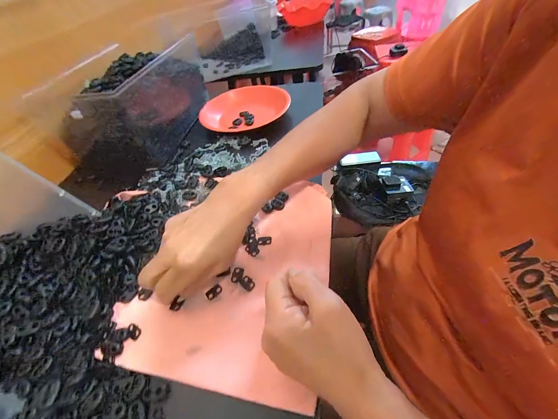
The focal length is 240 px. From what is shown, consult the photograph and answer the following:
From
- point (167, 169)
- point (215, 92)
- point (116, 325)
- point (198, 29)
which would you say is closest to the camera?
point (116, 325)

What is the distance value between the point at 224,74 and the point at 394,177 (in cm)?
58.8

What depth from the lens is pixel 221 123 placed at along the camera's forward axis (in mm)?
521

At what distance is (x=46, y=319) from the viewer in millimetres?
253

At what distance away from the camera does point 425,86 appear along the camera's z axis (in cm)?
27.1

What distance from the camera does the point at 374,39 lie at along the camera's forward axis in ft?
5.354

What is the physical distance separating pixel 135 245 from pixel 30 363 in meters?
0.138

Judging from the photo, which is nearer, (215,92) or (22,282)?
(22,282)

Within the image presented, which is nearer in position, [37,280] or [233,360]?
[233,360]

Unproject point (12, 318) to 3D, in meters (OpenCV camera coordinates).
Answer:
(-0.285, 0.117, 0.258)

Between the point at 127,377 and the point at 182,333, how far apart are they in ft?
0.184

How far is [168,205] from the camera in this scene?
358mm

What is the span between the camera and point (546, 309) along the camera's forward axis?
0.170 metres

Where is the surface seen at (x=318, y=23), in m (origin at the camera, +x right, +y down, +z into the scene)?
(0.164, -0.776, 1.007)

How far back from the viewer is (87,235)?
308 millimetres

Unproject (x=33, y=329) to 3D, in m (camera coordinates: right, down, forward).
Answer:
(-0.253, 0.123, 0.248)

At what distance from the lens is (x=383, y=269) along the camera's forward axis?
1.214 feet

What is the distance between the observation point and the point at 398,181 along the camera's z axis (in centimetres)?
66.9

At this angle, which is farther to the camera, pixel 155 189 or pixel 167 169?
pixel 167 169

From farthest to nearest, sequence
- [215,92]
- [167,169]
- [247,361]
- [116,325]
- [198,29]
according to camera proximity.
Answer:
[198,29], [215,92], [167,169], [116,325], [247,361]

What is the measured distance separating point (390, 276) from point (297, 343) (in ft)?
0.768

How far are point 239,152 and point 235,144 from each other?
0.026 meters

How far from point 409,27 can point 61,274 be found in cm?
242.3
